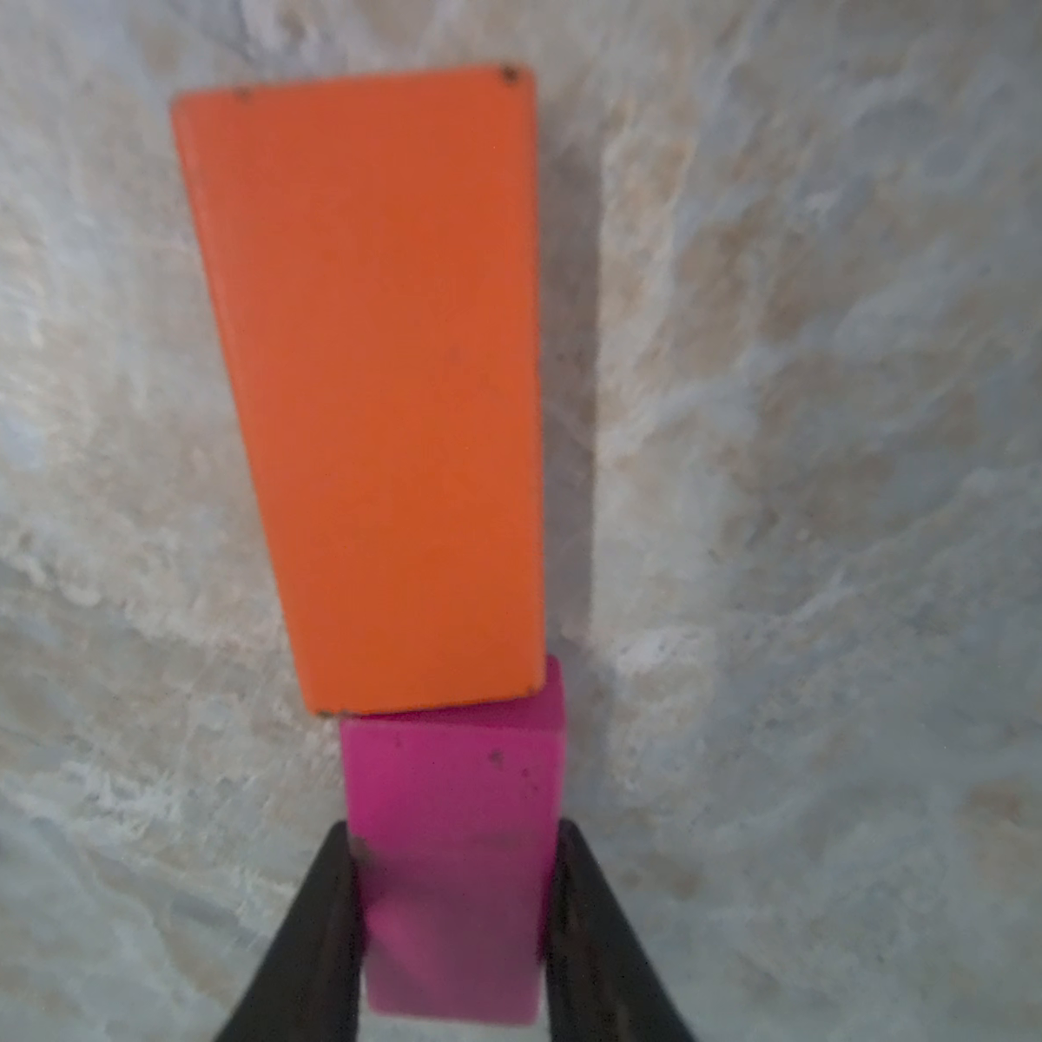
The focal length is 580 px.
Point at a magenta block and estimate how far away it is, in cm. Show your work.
Location: (451, 766)
Edge pixels: (356, 855), (556, 840)
Apparent span = sqrt((556 - 356)^2 + (855 - 840)^2) = 201 px
Actual span ≈ 2.8 cm
Distance from the camera = focal length * actual span / apparent span = 580 * 2.8 / 201 = 8.1 cm
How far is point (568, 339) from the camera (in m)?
0.074
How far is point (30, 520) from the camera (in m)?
0.079
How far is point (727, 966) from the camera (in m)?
0.137
